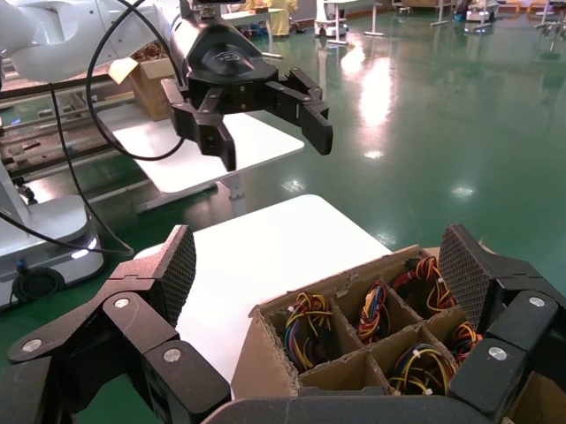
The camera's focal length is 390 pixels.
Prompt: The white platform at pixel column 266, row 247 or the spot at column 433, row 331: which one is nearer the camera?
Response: The spot at column 433, row 331.

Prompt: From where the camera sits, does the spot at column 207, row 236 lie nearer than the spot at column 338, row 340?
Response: No.

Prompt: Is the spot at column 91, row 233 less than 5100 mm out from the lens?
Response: Yes.

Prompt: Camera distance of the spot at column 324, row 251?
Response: 1036 mm.

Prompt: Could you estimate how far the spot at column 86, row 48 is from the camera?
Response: 533 mm.

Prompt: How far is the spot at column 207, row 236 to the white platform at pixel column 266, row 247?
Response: 189 mm.

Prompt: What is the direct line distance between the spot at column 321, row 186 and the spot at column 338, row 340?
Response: 2347 mm.

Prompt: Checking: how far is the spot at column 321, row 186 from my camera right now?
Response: 2799 mm.

